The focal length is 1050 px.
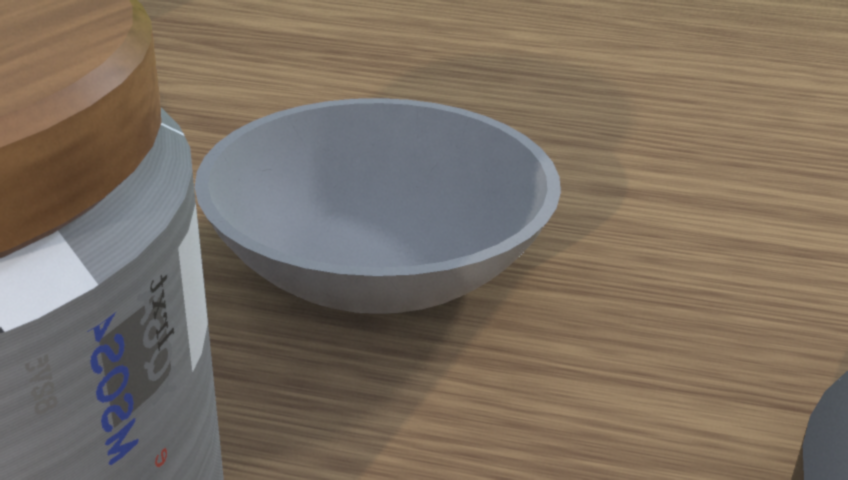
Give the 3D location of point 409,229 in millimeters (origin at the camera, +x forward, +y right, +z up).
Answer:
(261, -4, 3)

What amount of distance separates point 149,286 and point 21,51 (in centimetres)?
3.0

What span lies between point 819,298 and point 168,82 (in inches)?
8.29

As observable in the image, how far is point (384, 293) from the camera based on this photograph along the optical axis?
21.2cm

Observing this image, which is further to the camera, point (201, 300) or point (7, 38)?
point (201, 300)

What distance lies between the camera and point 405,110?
0.27m

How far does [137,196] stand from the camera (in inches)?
4.82

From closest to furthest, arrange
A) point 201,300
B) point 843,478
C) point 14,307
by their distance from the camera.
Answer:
point 14,307 < point 201,300 < point 843,478

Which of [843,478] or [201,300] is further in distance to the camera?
[843,478]

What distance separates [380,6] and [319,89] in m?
0.08

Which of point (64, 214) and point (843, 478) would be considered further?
point (843, 478)

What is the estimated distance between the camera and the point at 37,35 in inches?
4.71

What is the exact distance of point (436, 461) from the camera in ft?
0.65

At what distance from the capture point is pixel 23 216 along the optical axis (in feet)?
0.35

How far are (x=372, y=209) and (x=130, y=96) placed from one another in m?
0.15

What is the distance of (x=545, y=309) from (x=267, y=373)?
66mm

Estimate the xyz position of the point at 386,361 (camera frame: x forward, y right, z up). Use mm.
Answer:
(223, -8, -26)

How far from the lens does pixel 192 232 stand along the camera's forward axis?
0.14m

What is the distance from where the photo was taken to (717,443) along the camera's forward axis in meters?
0.20

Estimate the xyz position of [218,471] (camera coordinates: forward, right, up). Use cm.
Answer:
(15.8, -3.1, -3.5)

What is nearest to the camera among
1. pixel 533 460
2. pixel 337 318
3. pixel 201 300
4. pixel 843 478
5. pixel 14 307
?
pixel 14 307

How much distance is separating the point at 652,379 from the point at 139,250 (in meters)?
0.13

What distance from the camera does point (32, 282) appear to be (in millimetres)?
109
